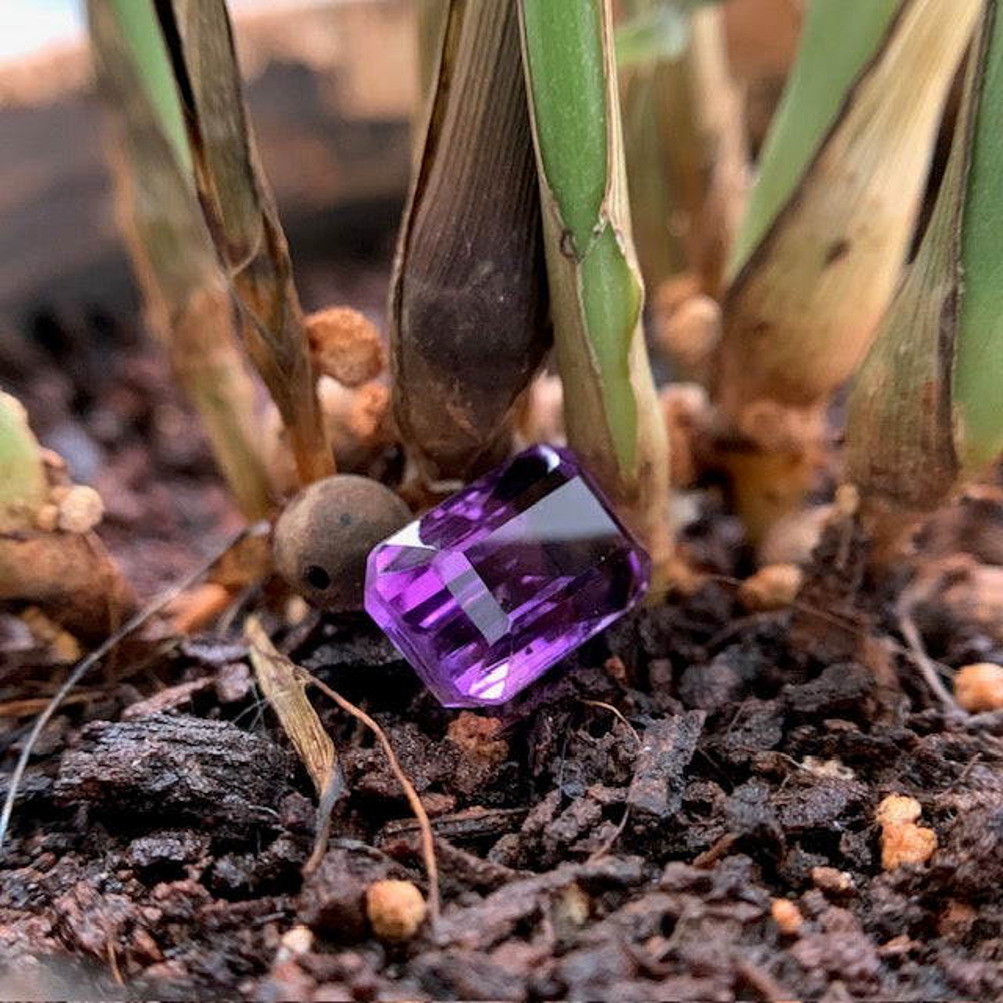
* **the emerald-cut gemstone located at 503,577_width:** 11mm
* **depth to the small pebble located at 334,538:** 99mm
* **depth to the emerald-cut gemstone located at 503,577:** 97mm
